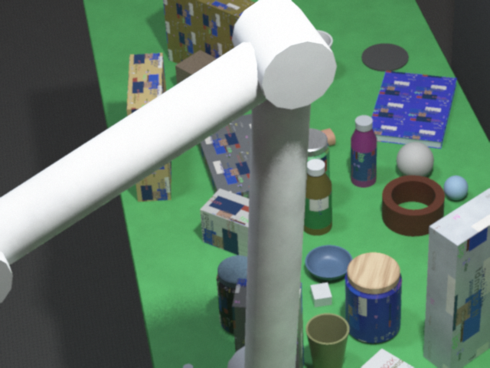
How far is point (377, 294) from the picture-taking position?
2.22 meters

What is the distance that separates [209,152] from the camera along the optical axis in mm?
2640

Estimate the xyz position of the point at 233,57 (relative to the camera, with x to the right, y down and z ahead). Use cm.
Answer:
(-1.3, -14.9, 170.7)

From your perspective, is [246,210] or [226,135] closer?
[246,210]

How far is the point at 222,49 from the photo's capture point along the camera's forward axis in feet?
9.16

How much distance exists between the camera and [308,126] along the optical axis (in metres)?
1.79

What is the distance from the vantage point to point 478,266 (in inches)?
83.57

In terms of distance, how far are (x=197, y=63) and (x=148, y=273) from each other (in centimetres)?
52.8

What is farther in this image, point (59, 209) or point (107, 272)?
point (107, 272)

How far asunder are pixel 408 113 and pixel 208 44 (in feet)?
1.35

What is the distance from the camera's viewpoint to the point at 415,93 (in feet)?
9.07

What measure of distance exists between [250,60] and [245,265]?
2.079ft

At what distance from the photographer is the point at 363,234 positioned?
2491mm

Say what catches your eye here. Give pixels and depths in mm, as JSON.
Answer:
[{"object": "coaster", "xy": [384, 57], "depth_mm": 2886}]

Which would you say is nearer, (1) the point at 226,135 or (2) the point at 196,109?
(2) the point at 196,109

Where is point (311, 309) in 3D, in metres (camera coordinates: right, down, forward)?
(0.108, 0.204, 2.357)

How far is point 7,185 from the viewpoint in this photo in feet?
12.55

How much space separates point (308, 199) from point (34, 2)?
227.9 cm
